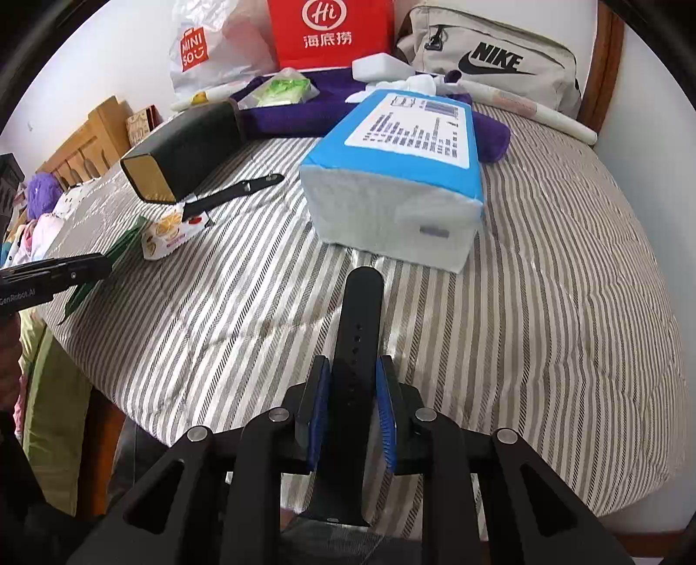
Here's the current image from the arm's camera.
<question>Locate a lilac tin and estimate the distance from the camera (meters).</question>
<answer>Not in the image.</answer>
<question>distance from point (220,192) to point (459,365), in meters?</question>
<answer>0.227m.</answer>
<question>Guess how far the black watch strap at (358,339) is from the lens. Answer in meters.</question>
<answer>0.128m.</answer>
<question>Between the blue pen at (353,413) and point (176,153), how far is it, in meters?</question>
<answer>Not in view.</answer>
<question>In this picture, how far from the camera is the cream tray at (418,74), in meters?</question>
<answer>No cream tray in this image.</answer>
